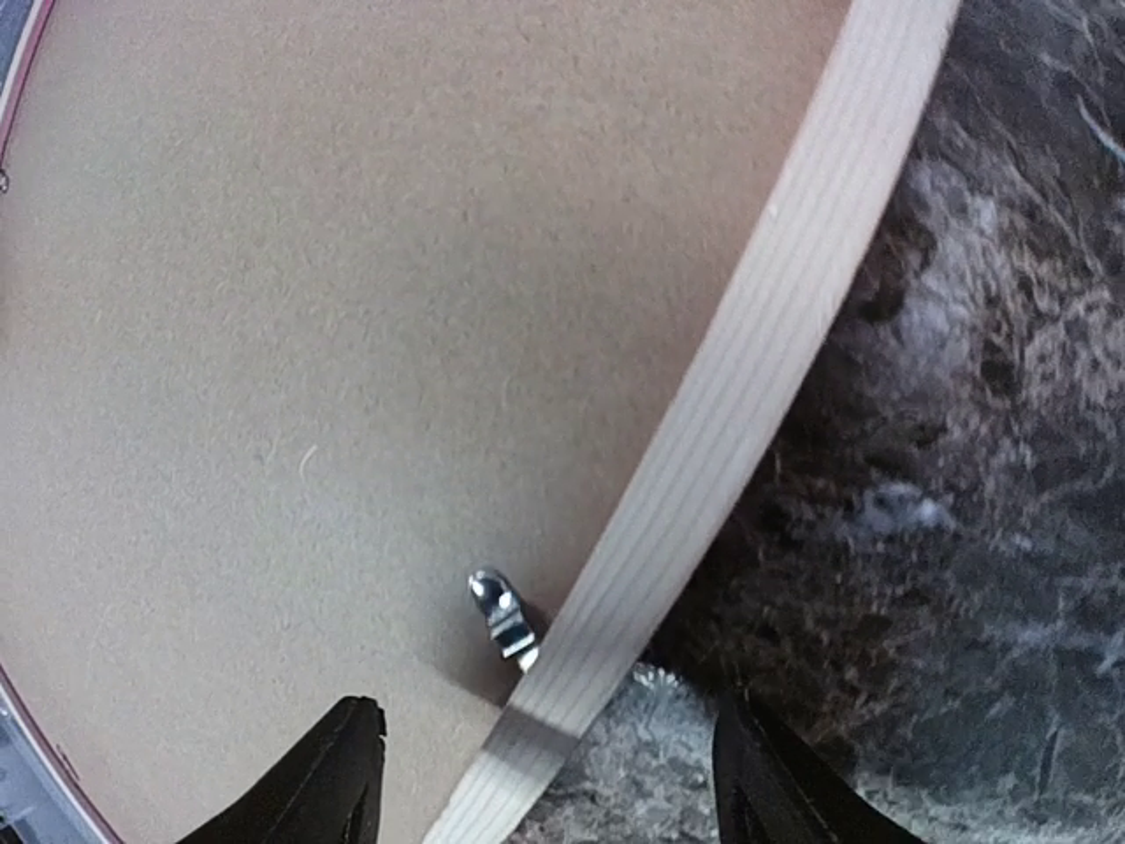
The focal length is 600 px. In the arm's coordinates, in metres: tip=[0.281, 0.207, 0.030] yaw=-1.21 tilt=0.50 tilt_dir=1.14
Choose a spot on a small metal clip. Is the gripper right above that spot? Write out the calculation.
Small metal clip: pixel (505, 614)
Going straight down, the gripper lands at: (558, 714)
Offset right in the image ~ -0.014 m
Offset up in the image ~ 0.014 m
Image right, in the arm's axes = (cos(yaw), sin(yaw)) = (cos(-1.21), sin(-1.21)) = (0.353, -0.936)
Image up, in the arm's axes = (-sin(yaw), cos(yaw)) = (0.936, 0.353)
Move = offset right * image right + offset up * image up = -0.014 * (0.353, -0.936) + 0.014 * (0.936, 0.353) = (0.008, 0.018) m
New position = tip + move = (0.281, 0.207) + (0.008, 0.018) = (0.289, 0.225) m
Distance to move = sqrt(0.008**2 + 0.018**2) = 0.01970 m
Lined up (within 0.02 m)? 0.01970 < 0.02, so yes
